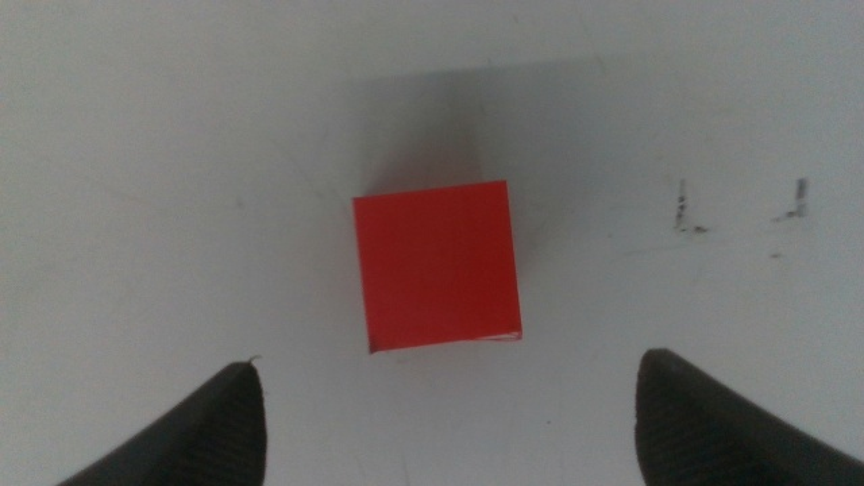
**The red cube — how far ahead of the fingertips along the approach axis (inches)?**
~2.8 inches.

